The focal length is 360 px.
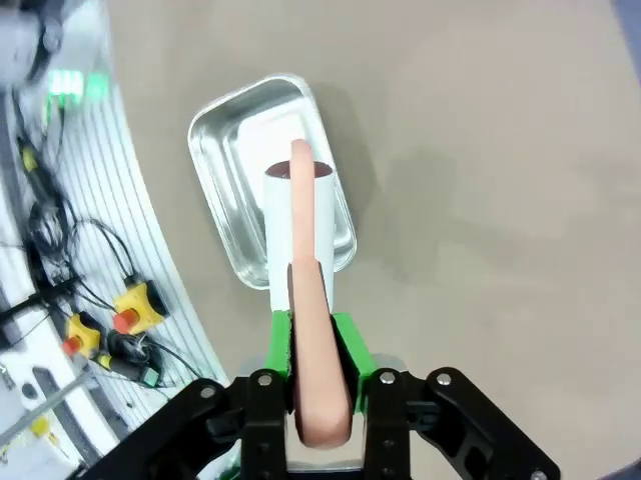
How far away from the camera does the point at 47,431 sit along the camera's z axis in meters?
0.88

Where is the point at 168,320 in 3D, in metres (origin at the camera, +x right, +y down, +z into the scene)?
(-0.295, 0.144, 0.653)

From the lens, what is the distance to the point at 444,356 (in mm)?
385

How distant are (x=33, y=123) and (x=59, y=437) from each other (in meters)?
0.97

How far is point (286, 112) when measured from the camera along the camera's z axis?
357mm

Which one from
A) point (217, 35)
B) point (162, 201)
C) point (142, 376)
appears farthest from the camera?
point (142, 376)

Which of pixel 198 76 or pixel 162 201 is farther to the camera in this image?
pixel 162 201

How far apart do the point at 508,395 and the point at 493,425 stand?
371 millimetres

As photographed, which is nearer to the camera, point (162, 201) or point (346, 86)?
point (346, 86)

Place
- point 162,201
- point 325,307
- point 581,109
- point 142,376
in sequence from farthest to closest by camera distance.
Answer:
point 142,376 → point 162,201 → point 581,109 → point 325,307

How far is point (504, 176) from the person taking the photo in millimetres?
324

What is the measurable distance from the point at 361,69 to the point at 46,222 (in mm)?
753

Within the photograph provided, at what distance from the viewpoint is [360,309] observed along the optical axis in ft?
1.29

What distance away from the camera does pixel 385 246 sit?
371 mm

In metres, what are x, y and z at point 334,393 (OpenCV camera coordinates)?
(0.004, 0.046, 0.107)

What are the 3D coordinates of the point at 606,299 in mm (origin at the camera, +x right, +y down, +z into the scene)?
(326, 61, 322)

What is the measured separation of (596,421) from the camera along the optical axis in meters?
0.35

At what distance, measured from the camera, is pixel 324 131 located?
329 mm

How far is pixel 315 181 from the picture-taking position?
0.20m

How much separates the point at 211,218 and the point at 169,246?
7.5cm

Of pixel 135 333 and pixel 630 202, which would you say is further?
pixel 135 333

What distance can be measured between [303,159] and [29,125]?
83.9 cm

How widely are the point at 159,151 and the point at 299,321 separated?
0.36 meters
